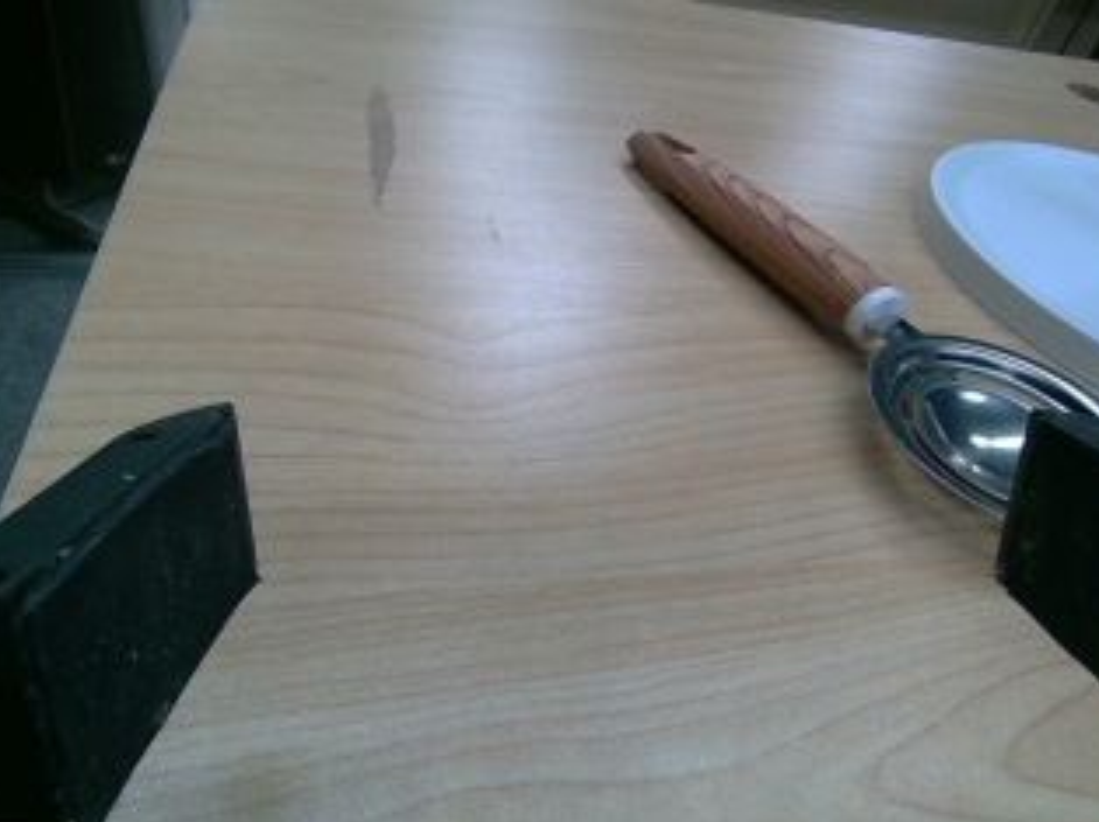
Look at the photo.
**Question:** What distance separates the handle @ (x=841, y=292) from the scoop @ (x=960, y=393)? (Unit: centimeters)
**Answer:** approximately 4.2 centimeters

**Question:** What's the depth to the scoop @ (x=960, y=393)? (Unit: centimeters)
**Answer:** approximately 19.3 centimeters

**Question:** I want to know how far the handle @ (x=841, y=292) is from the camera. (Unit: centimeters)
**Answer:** approximately 21.3 centimeters

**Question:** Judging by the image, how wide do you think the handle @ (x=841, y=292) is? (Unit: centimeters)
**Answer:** approximately 1.9 centimeters

